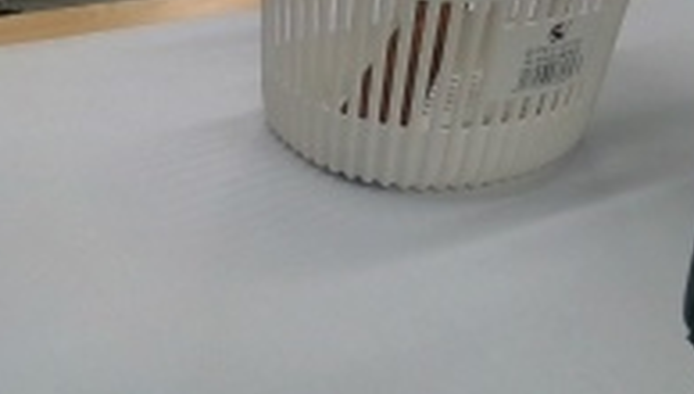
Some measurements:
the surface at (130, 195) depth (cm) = 29.5
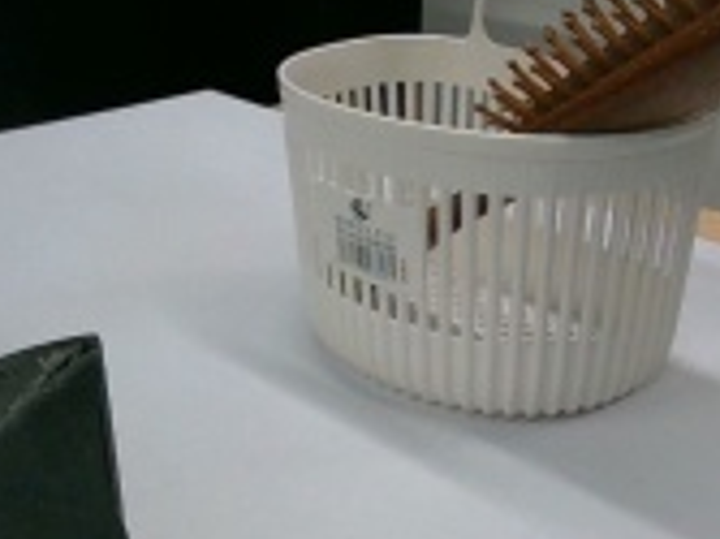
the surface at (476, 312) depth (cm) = 29.4
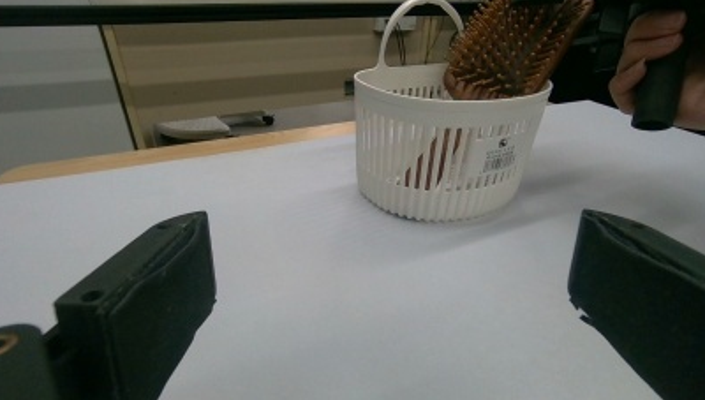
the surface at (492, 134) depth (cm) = 27.0
